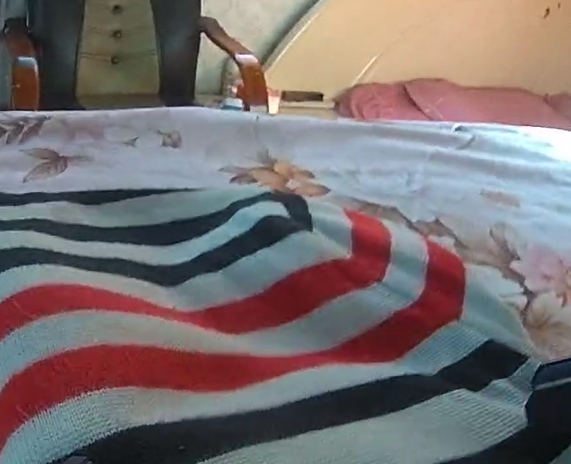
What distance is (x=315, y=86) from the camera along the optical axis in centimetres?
193.3

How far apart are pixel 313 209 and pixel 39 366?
17.9 centimetres

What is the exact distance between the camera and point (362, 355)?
0.246 m

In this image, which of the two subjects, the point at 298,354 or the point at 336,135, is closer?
the point at 298,354

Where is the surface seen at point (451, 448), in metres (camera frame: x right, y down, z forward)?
(0.056, 0.070, 0.200)

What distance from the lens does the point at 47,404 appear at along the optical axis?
17.7 cm

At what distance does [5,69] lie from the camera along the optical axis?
1.399 meters

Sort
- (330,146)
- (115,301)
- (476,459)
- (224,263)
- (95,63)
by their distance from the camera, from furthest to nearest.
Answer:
1. (95,63)
2. (330,146)
3. (224,263)
4. (115,301)
5. (476,459)

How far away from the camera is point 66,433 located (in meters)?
0.167

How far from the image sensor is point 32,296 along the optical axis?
0.728ft

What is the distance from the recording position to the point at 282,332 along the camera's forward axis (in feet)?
0.827

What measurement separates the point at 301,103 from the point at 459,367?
5.581 feet

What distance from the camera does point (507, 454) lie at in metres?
0.202

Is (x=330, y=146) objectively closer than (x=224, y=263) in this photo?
No

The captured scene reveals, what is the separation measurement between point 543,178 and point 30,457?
0.589 metres

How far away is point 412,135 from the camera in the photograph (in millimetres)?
616

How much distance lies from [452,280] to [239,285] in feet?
0.321

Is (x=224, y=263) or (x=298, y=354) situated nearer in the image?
(x=298, y=354)

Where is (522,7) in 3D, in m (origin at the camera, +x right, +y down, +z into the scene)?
(0.837, -0.820, 2.077)

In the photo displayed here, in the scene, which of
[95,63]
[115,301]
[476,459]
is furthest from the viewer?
[95,63]

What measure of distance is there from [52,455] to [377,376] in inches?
4.69

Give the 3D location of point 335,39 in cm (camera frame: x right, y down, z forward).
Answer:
(15.2, -58.4, 187.5)

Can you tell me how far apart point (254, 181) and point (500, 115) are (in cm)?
170.9
